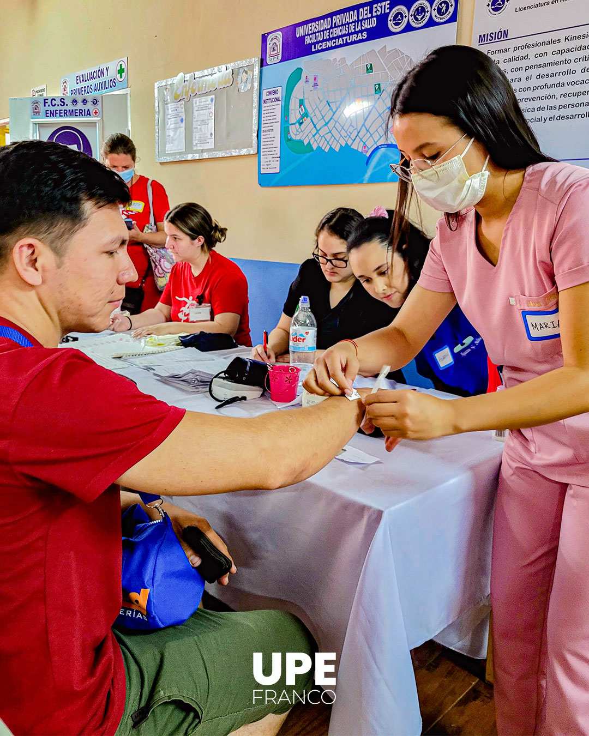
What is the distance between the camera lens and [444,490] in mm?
1136

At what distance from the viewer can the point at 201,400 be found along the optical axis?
162 cm

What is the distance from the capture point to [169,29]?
14.0ft

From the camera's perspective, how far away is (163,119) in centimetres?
453

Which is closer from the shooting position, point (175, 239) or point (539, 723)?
point (539, 723)

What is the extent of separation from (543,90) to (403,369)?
4.25 ft

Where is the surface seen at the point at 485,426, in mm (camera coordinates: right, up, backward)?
(347, -107, -1033)

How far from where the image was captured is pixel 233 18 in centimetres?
372

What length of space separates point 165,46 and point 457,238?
13.2 feet

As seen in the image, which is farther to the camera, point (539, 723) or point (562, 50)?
point (562, 50)

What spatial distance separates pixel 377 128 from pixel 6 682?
2.77m

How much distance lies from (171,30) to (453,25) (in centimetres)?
260

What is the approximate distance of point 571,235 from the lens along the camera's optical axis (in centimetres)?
97

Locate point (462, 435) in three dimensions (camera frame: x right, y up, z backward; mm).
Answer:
(414, -166, -1403)

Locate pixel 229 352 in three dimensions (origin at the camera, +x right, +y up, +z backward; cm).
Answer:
(-27, 6, -236)

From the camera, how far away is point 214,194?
4137 millimetres

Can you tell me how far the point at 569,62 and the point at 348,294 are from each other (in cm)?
119

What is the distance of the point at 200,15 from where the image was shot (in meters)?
3.97

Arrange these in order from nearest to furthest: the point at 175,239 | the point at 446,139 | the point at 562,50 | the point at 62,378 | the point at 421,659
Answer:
the point at 62,378, the point at 446,139, the point at 421,659, the point at 562,50, the point at 175,239

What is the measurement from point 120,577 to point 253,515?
0.45m

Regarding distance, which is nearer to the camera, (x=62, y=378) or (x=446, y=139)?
(x=62, y=378)

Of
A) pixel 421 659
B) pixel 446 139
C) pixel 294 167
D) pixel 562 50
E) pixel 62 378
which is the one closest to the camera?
pixel 62 378

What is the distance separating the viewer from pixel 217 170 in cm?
407
